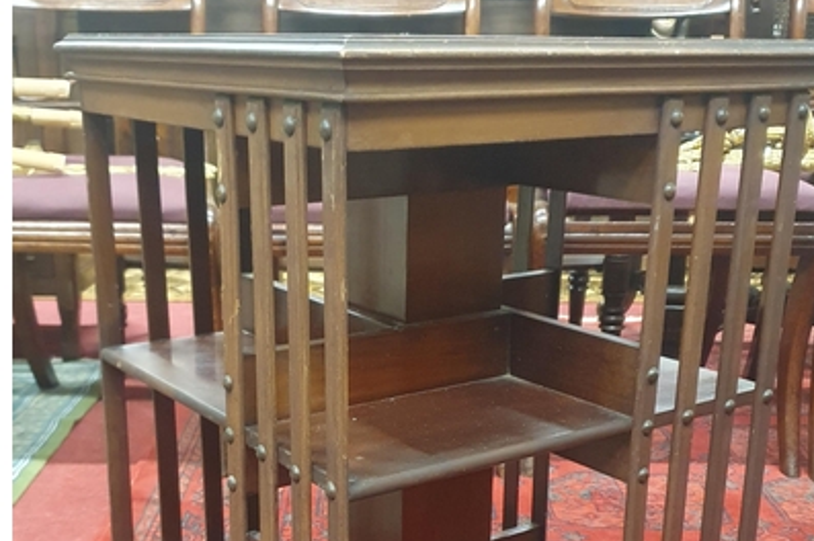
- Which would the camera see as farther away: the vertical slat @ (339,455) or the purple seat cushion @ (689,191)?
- The purple seat cushion is the more distant one.
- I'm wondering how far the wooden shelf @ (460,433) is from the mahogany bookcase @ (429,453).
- My estimate is 0.06 m.
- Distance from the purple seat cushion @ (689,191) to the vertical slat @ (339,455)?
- Around 1.37 m, point to point.
